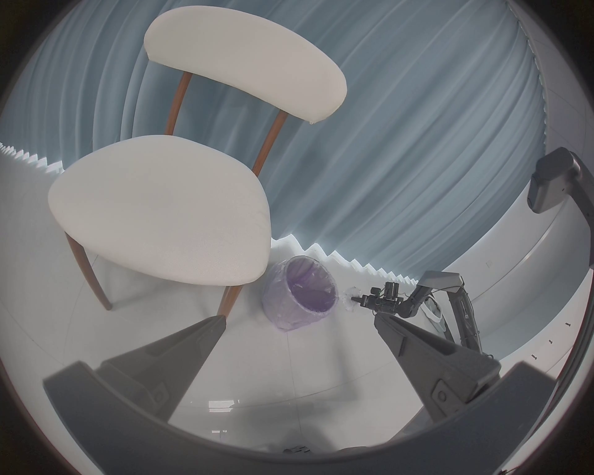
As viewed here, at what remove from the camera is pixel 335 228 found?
1.00 meters

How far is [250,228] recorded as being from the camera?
0.25 m

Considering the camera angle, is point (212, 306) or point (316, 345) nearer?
point (212, 306)

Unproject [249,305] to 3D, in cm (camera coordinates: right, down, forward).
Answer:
(-19.1, 27.2, 60.0)

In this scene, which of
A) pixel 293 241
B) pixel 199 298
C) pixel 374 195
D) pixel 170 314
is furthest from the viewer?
pixel 293 241

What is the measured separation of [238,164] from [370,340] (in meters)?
1.07

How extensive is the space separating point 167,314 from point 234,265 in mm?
466

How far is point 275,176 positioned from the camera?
23.80 inches

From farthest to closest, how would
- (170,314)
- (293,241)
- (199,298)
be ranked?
(293,241) → (199,298) → (170,314)

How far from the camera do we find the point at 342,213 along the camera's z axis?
852 millimetres

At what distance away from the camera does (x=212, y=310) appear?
51.0 centimetres

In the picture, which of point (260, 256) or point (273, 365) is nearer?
point (260, 256)

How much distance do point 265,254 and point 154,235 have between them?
15.7 cm

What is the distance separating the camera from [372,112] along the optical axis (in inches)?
17.85

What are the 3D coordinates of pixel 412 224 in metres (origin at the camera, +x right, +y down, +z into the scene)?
(0.826, -0.100, 0.988)

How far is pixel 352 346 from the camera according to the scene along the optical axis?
703 mm

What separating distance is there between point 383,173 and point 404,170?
15.5cm

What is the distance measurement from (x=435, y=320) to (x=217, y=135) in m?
2.47

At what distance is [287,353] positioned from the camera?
1.771ft

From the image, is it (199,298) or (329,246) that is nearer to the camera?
(199,298)

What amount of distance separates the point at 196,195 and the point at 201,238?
0.09 metres

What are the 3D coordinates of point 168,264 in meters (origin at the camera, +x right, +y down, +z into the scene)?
(-0.149, 0.031, 0.153)

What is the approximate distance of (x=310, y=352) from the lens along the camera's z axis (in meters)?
0.58
